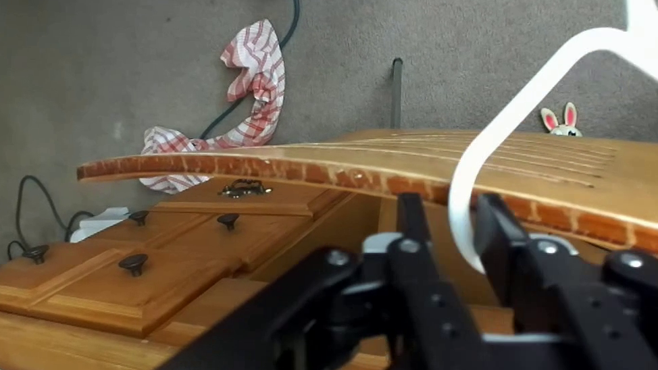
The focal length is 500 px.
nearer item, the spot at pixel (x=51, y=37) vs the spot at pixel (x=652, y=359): the spot at pixel (x=652, y=359)
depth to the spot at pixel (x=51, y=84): 156.8 centimeters
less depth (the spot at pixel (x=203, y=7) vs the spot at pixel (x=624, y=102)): the spot at pixel (x=624, y=102)
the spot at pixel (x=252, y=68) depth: 112.9 centimeters
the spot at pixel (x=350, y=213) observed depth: 80.9 centimeters
